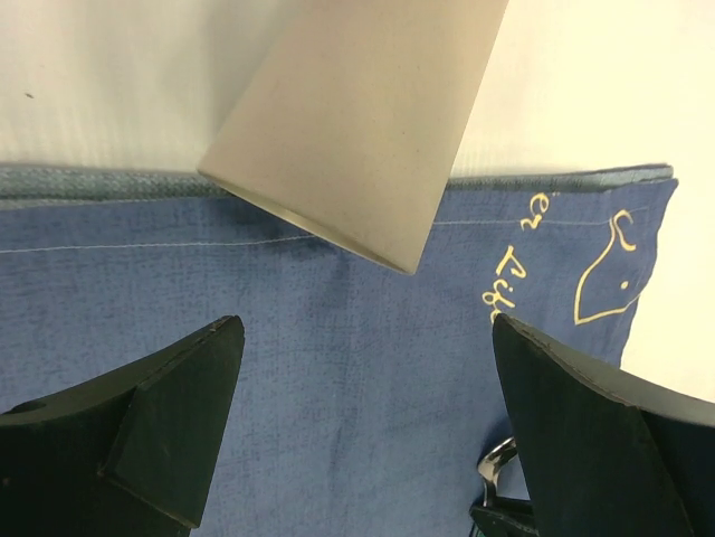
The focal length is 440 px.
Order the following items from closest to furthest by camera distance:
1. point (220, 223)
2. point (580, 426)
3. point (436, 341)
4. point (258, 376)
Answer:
point (580, 426), point (220, 223), point (258, 376), point (436, 341)

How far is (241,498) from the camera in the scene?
9.84 inches

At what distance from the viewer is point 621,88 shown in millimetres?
275

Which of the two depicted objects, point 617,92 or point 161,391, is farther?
point 617,92

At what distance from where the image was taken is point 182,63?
6.62 inches

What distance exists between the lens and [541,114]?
0.831ft

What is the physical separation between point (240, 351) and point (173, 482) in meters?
0.055

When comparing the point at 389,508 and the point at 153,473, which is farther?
the point at 389,508

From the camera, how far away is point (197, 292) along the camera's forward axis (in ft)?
0.649

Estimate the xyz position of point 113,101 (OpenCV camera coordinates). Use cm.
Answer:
(-9.4, -6.3, 16.3)

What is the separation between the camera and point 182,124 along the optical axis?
17.6cm

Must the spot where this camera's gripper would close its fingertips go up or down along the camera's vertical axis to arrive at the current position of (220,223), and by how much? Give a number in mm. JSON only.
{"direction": "up", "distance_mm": 39}

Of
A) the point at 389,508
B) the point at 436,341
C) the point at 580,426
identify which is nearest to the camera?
the point at 580,426

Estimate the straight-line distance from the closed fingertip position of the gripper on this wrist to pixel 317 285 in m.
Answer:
0.074

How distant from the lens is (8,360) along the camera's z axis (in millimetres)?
176

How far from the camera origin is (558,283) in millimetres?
306

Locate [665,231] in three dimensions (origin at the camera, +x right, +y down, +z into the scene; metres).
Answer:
(0.244, -0.031, 0.348)

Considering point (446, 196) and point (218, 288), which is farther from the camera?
point (446, 196)

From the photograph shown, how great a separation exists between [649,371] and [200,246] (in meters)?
0.428

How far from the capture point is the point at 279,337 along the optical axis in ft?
0.737

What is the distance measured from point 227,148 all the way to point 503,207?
16.4 cm

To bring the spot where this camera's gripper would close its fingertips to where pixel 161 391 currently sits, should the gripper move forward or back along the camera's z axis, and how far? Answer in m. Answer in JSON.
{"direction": "back", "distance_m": 0.057}

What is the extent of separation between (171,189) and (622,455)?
0.177 metres

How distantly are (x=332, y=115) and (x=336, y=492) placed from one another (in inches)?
9.52

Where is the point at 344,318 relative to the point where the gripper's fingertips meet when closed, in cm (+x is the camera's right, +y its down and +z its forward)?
(-1.1, 0.7, 8.6)

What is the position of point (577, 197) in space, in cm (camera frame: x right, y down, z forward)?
(12.7, -4.3, 25.7)

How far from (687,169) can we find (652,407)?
1.138ft
